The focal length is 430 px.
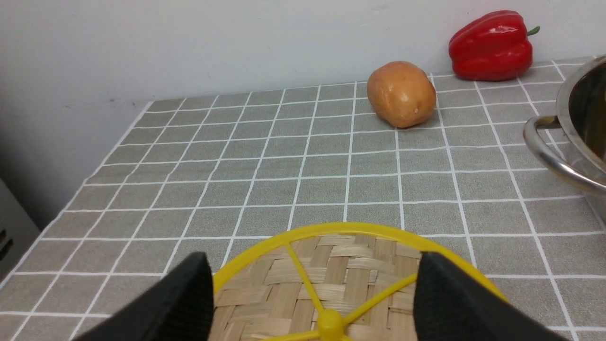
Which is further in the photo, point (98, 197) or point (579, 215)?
point (98, 197)

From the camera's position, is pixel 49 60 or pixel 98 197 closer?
pixel 98 197

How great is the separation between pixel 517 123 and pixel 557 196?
0.12 metres

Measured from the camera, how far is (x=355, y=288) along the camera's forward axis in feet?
0.85

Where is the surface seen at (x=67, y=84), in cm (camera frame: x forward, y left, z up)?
(65.8, 36.4, 14.0)

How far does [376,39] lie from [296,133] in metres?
0.17

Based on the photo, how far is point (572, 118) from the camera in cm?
34.7

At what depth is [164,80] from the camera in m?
0.63

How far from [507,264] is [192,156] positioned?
0.35 meters

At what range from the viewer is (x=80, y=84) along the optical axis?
2.149 feet

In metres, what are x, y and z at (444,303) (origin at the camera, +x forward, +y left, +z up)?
(0.098, -0.032, -0.029)

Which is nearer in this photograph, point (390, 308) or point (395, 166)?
point (390, 308)

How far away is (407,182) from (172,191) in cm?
24.2

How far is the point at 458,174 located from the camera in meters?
0.40

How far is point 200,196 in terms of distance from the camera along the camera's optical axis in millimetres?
437

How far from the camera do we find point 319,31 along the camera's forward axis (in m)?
0.56

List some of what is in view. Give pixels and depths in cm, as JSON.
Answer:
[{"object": "lid", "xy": [341, 265], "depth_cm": 27.9}]

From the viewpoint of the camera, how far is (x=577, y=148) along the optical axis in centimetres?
29.1
